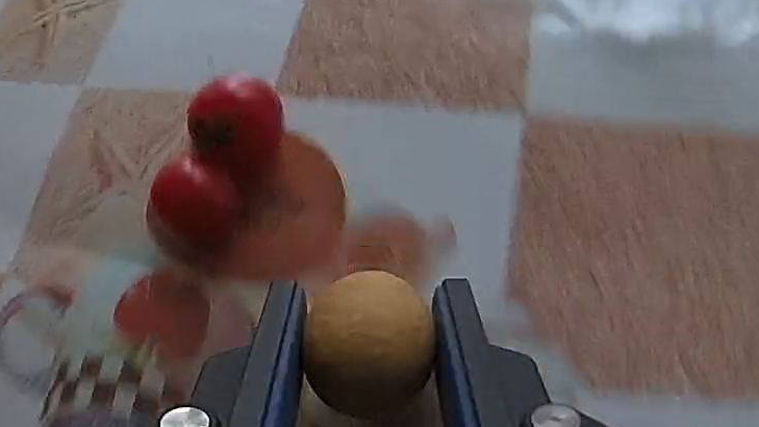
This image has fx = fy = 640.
What's the grasp width for the red tomato at (233, 119)?
(a) 0.9 in (b) 1.6 in
Answer:
a
